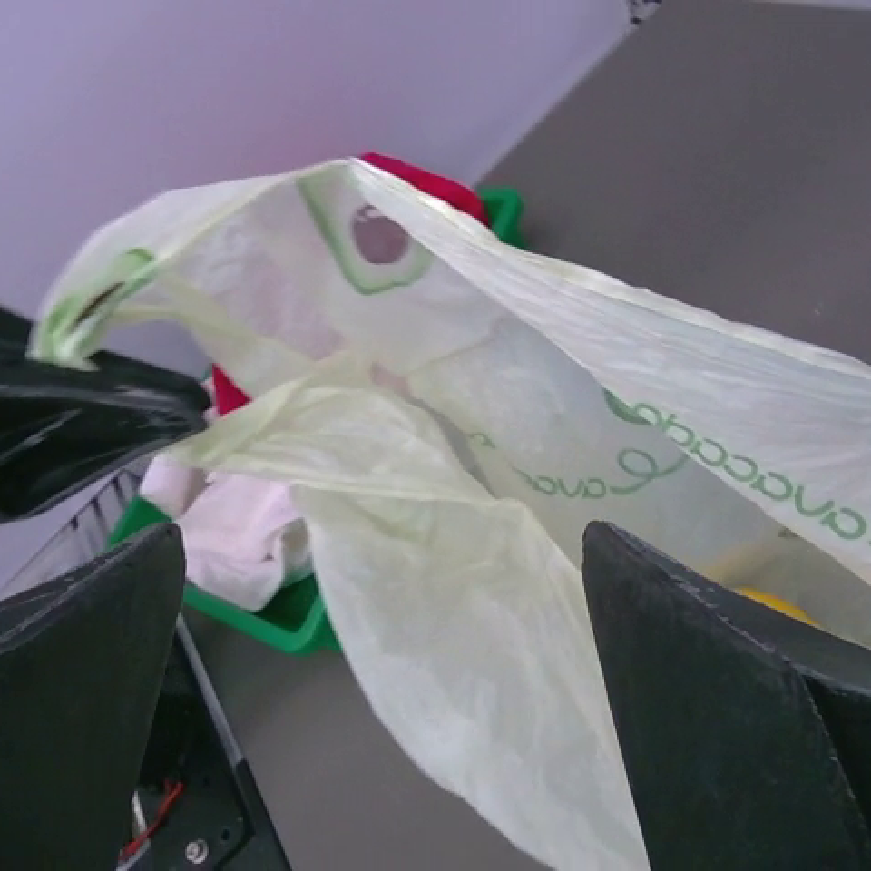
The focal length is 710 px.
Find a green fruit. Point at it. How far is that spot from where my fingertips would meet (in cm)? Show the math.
Where the fingertips would meet: at (383, 538), depth ≈ 14.9 cm
Green fruit: at (378, 258), depth ≈ 25.8 cm
Forward = object depth - fingertip depth = 25.8 - 14.9 = 10.9 cm
Right of the fingertips ≈ -0.4 cm
Down from the fingertips ≈ -8.7 cm
Distance = √(forward² + right² + down²) = √(10.9² + (-0.4)² + (-8.7)²) = 14.0 cm
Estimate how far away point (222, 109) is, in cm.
60.3
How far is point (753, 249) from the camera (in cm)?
47.2
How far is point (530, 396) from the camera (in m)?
0.284
